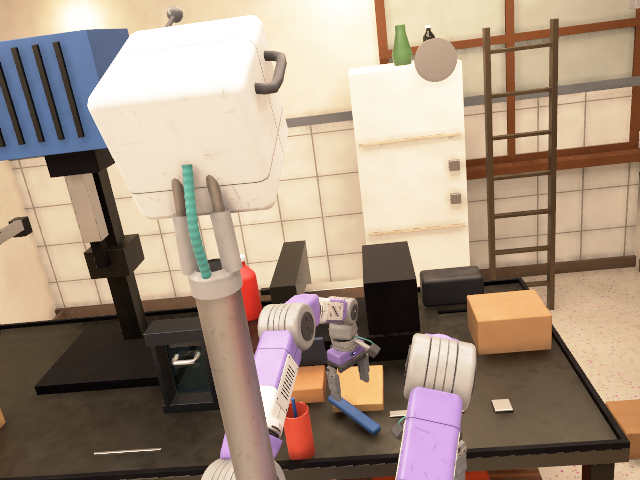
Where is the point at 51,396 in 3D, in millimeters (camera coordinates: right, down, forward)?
(-872, 509, 1868)

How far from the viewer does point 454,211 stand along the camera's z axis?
11.223ft

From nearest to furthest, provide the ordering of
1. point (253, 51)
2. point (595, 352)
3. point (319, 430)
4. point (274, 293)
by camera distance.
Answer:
point (253, 51) → point (319, 430) → point (274, 293) → point (595, 352)

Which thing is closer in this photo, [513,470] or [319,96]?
[513,470]

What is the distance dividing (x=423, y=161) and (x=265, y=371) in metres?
2.47

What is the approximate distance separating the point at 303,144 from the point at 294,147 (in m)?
0.07

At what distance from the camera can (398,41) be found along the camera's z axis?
3.29 meters

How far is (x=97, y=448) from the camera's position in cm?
158.9

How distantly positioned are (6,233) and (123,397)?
24.15 inches

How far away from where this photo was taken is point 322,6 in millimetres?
3637

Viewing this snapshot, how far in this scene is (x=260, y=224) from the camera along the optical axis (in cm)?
416.7

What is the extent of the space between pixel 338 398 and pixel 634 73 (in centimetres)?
327.5

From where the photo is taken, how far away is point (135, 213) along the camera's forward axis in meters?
4.19

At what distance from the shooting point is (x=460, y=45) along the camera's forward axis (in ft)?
11.96

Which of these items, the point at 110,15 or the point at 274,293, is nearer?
the point at 274,293

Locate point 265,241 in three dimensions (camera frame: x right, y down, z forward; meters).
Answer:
(-0.399, 0.011, 4.211)

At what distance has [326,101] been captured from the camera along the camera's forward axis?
3.84 meters

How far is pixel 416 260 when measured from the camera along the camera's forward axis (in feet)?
11.63

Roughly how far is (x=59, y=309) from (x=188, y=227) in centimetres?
435.8

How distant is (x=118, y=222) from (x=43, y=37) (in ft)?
2.15

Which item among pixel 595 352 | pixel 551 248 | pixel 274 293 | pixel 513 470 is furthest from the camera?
pixel 551 248

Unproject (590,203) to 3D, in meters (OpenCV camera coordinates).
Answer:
(1.872, -0.253, 3.977)

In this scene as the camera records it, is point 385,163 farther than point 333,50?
No
